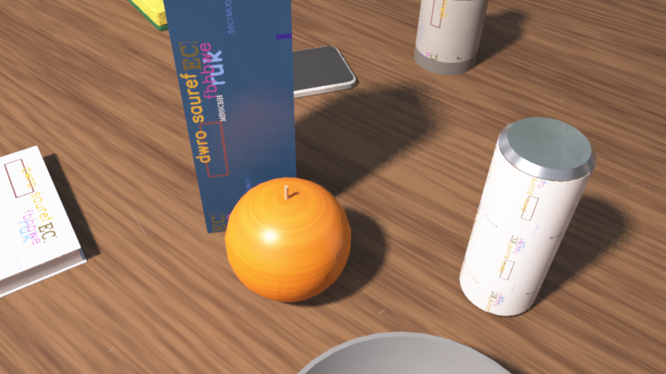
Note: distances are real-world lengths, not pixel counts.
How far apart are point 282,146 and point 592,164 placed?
19.5cm

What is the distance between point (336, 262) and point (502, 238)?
0.103 meters

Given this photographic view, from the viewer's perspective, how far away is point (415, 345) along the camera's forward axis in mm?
334

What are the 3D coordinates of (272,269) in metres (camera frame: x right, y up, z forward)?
(-0.037, -0.050, 0.354)

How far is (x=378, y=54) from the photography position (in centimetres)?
63.5

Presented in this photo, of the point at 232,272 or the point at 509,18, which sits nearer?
the point at 232,272

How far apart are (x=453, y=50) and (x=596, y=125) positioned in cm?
15.4

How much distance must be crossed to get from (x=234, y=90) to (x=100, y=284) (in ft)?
0.561

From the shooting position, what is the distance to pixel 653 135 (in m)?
0.544

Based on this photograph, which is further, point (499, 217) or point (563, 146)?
point (499, 217)

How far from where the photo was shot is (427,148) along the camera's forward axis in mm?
523

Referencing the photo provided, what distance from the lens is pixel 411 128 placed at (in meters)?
0.543

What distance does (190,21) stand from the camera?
0.324 meters

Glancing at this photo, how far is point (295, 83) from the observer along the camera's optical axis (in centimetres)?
57.8

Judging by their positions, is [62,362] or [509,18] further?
[509,18]

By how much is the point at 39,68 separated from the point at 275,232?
15.54 inches

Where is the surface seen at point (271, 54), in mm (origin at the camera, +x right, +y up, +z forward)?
(-37, 79, 349)

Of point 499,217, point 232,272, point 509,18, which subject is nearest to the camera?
point 499,217

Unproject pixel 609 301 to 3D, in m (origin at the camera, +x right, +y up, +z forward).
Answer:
(0.193, -0.080, 0.409)

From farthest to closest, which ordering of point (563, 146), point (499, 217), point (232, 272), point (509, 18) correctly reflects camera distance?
point (509, 18), point (232, 272), point (499, 217), point (563, 146)

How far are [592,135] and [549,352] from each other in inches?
9.70

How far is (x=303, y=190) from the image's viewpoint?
37.3 centimetres

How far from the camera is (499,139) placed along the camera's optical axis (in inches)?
12.92
